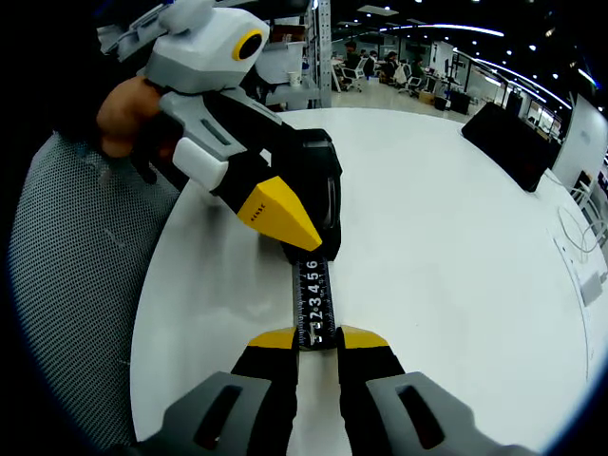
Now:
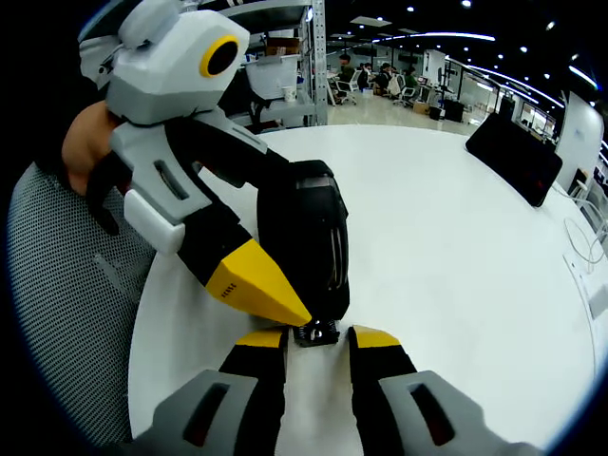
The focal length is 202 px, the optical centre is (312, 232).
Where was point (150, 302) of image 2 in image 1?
[165, 257]
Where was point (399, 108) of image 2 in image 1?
[404, 97]
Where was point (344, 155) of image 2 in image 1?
[346, 134]
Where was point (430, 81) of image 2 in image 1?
[437, 72]
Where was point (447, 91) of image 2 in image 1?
[454, 83]
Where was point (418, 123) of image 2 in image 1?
[422, 111]
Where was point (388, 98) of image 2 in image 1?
[393, 86]
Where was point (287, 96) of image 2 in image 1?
[292, 81]
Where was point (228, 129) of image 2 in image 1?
[249, 104]
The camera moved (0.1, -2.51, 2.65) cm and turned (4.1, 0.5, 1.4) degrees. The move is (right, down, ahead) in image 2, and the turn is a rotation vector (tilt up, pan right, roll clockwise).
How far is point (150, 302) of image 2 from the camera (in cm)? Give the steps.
Match in image 1: (165, 257)
Lens distortion: too large to triangulate
Depth by eye ≈ 13.6 cm
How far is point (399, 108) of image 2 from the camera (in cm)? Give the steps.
Match in image 1: (404, 97)
Lens distortion: too large to triangulate
Depth by eye ≈ 346.8 cm
